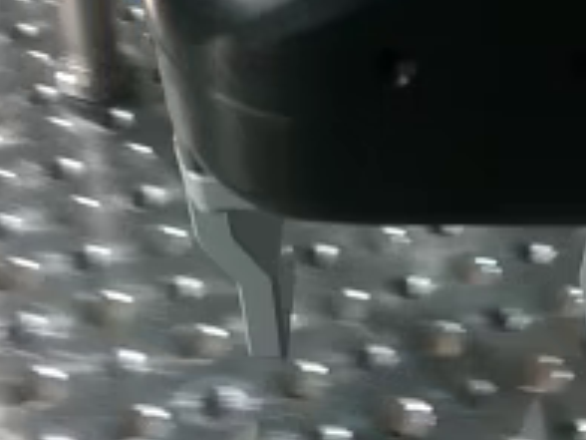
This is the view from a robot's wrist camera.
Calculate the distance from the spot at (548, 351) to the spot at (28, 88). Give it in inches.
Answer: about 5.4 inches
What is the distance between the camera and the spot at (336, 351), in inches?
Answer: about 6.5 inches
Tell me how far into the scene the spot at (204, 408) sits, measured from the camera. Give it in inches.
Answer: about 6.2 inches
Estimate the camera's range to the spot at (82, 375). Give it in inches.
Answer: about 6.4 inches
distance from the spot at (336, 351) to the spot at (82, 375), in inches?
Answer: about 1.8 inches
